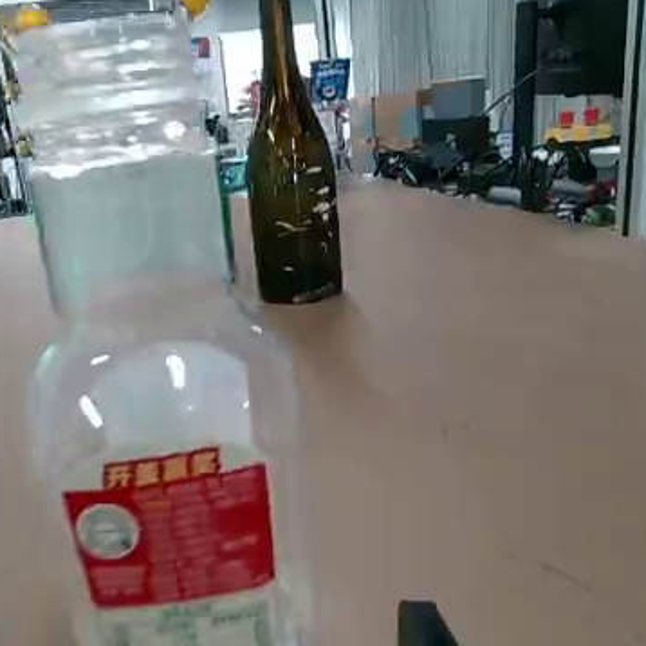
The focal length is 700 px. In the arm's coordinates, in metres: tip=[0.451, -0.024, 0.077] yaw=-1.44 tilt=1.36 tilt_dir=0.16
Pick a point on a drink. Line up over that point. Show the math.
Drink: at (172, 468)
Where the gripper would land: (198, 605)
Offset right in the image ~ 0.000 m
Offset up in the image ~ -0.008 m (measured in the arm's xy plane; from this camera angle, the point appears above the landing spot)
Image right, in the arm's axes = (cos(yaw), sin(yaw)) = (cos(-1.44), sin(-1.44)) = (0.130, -0.991)
Image up, in the arm's axes = (-sin(yaw), cos(yaw)) = (0.991, 0.130)
Move = offset right * image right + offset up * image up = 0.000 * (0.130, -0.991) + (-0.008) * (0.991, 0.130) = (-0.008, -0.001) m
New position = tip + move = (0.451, -0.024) + (-0.008, -0.001) = (0.443, -0.025) m
Length of the move = sqrt((-0.008)**2 + (-0.001)**2) = 0.008 m
Lined up already (within 0.02 m)? 0.008 < 0.02, so yes
